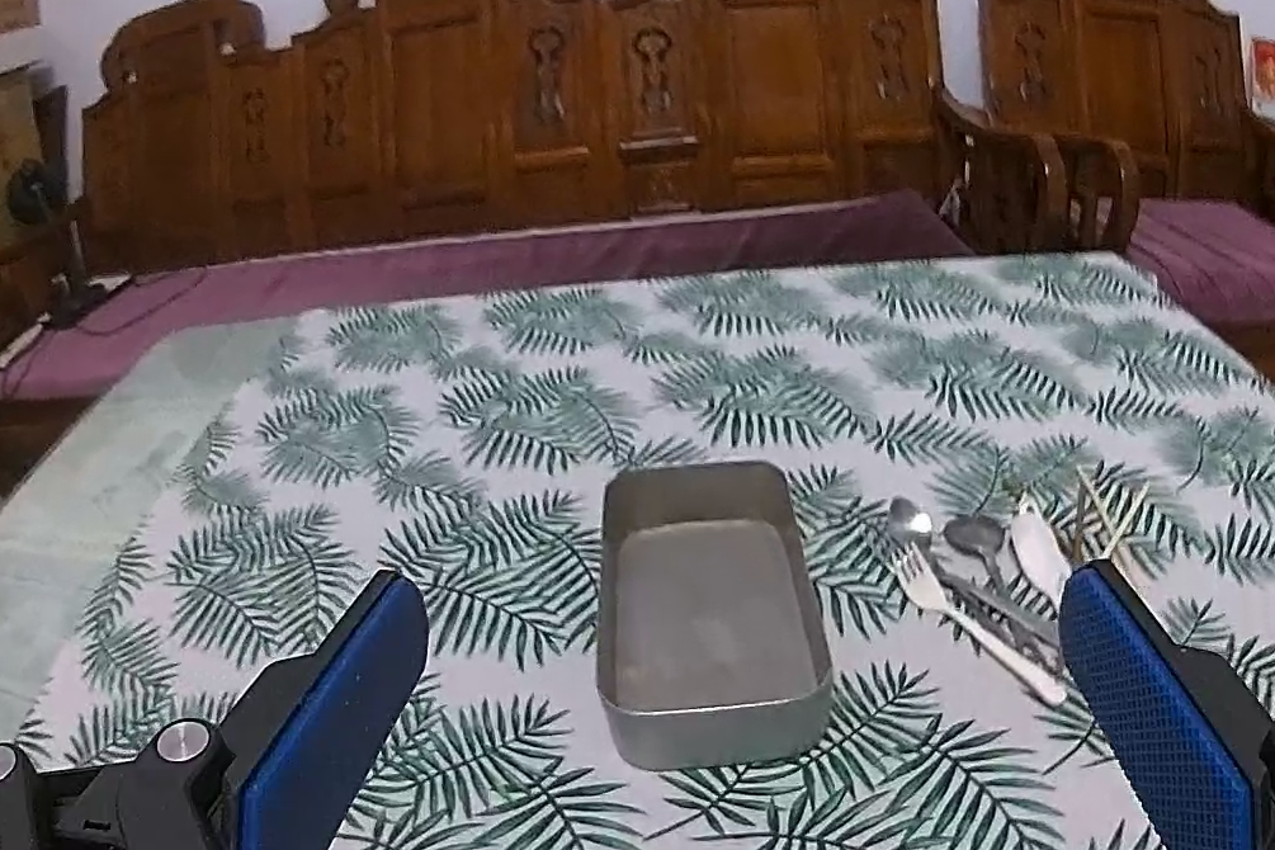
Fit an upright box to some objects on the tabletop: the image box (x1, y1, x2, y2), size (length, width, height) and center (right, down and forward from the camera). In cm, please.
- gray metal tray: [598, 463, 834, 770], [21.7, 13.7, 5.3], [4.0, 10.7, 46.5] cm

